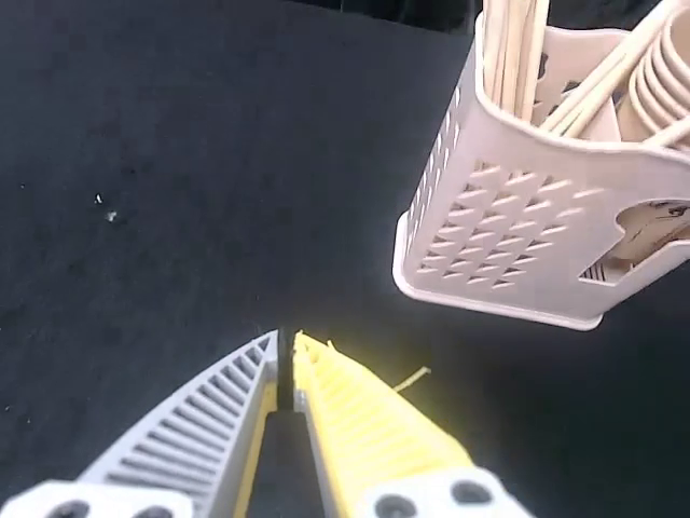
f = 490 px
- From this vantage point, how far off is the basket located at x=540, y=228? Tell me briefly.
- I'd estimate 25.3 cm.
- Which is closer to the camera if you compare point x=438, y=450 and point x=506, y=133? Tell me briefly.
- Point x=438, y=450 is nearer.
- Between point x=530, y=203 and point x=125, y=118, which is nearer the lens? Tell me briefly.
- Point x=530, y=203 is closer to the camera.
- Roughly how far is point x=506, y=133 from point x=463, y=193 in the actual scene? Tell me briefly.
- 4.2 cm
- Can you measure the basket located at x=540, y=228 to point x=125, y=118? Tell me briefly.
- Best guess: 30.5 cm.
